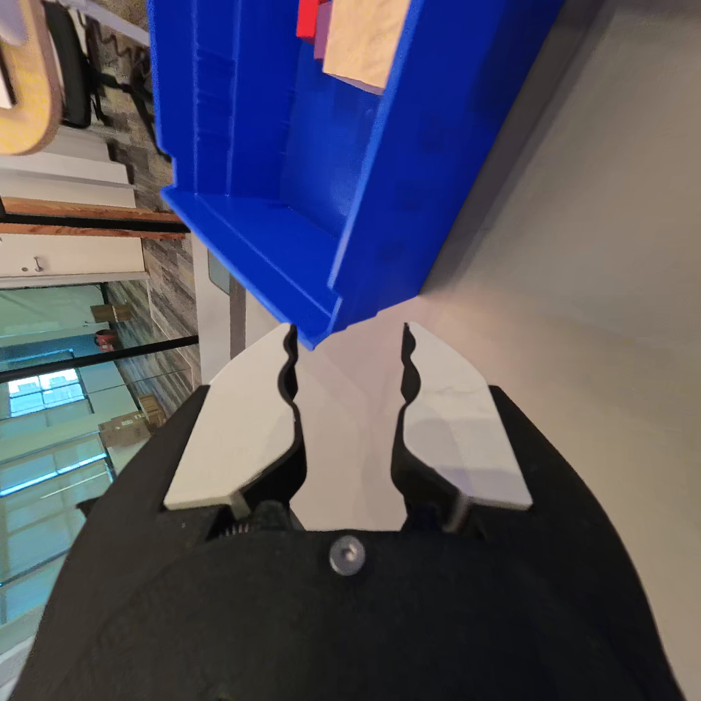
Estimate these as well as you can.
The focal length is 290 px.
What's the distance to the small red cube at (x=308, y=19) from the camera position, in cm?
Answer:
19.6 cm
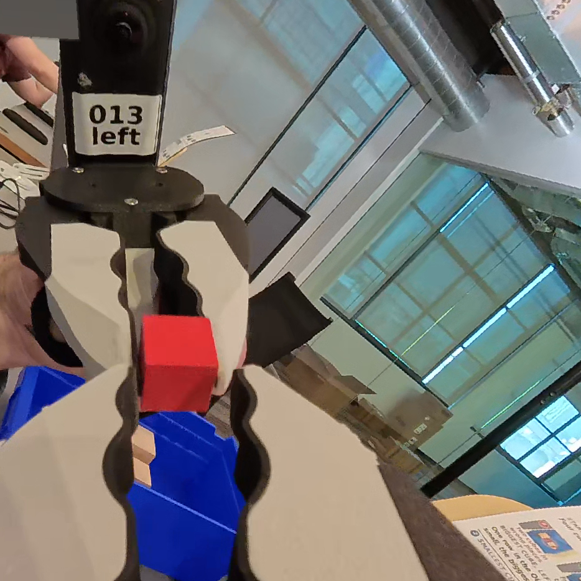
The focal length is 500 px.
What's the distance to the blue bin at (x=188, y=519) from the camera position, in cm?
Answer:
45.1 cm
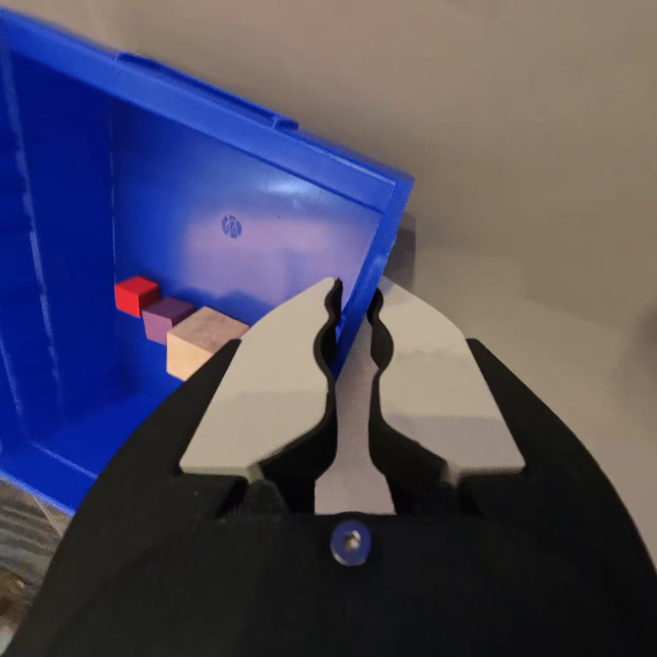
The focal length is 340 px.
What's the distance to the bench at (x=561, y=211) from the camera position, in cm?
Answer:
15.5 cm
